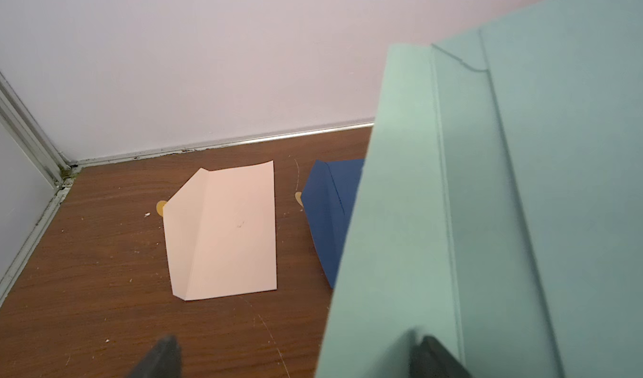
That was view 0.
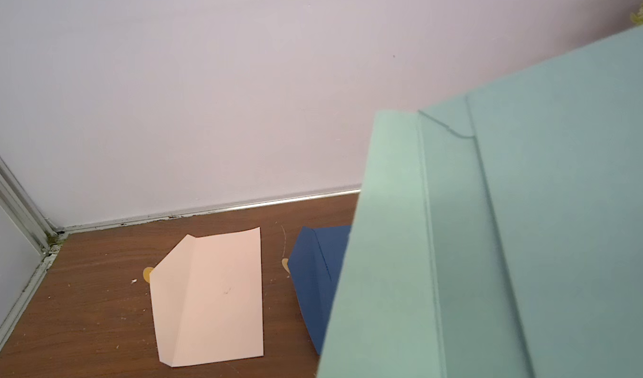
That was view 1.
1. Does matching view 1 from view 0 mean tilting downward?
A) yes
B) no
B
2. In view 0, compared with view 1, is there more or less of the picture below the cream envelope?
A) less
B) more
B
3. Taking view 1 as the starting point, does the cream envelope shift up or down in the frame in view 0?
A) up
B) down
A
